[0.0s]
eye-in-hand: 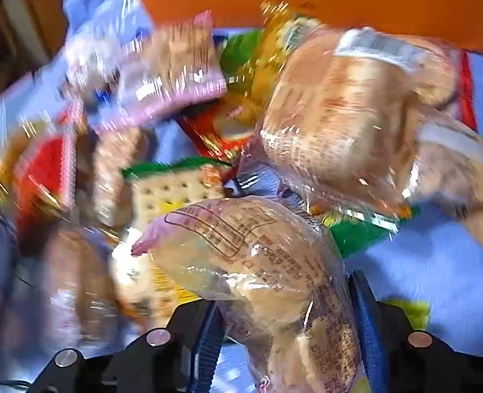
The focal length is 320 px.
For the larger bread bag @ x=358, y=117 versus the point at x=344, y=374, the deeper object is the larger bread bag @ x=358, y=117.
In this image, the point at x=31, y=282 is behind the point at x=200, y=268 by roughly 12.3 cm.
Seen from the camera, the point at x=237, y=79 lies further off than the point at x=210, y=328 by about 11.0 cm.
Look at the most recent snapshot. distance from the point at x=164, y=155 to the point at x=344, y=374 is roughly 20.0 cm
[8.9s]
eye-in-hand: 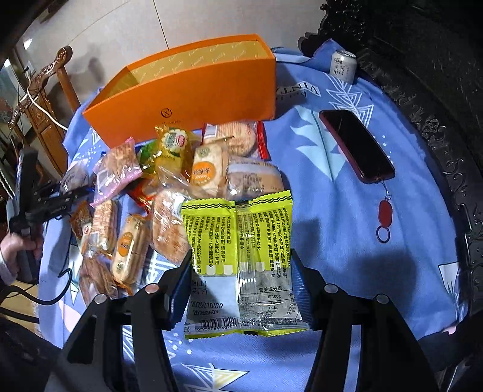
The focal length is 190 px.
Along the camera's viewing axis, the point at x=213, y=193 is 19.5 cm out.
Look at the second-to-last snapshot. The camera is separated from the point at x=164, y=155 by 24.3 cm.
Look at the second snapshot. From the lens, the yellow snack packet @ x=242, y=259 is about 10.3 cm away.
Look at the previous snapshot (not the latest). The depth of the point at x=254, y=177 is 19.1 cm.
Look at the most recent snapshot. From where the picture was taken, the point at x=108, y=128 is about 25.5 cm away.
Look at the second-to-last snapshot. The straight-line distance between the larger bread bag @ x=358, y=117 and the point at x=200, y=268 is 8.3 cm.
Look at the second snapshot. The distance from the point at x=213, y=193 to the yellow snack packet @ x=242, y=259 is 10.6 cm.
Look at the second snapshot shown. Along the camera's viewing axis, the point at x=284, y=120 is 28.6 cm out.
